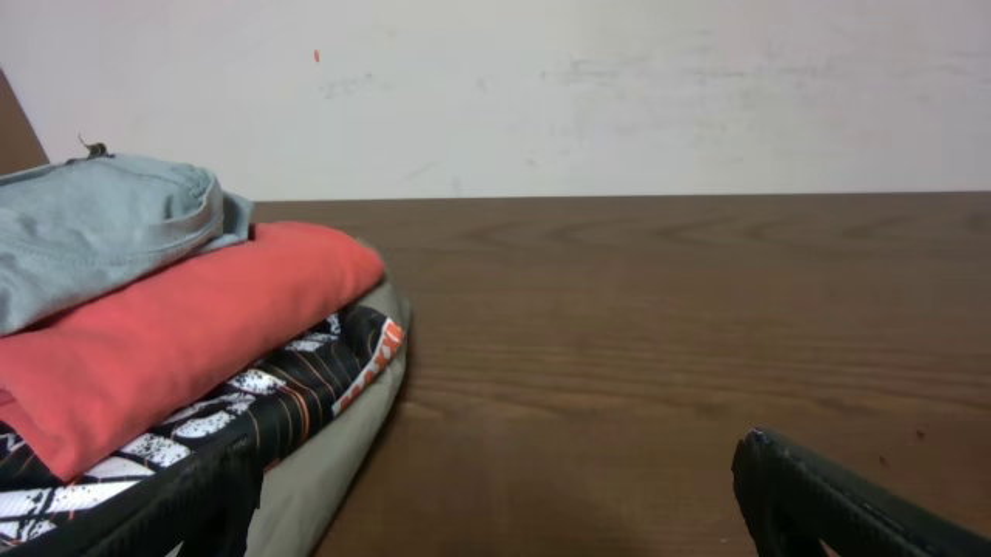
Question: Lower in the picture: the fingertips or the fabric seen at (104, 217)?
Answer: The fingertips

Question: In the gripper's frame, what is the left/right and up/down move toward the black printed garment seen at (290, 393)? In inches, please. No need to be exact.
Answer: Left by 4 in; down by 4 in

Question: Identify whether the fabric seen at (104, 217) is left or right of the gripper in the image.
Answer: Left

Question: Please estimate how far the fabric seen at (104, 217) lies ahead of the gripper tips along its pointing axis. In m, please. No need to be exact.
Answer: 0.17 m

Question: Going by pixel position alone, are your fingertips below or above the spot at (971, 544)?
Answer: Above

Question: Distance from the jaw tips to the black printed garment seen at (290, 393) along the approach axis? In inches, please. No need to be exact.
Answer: 5 in

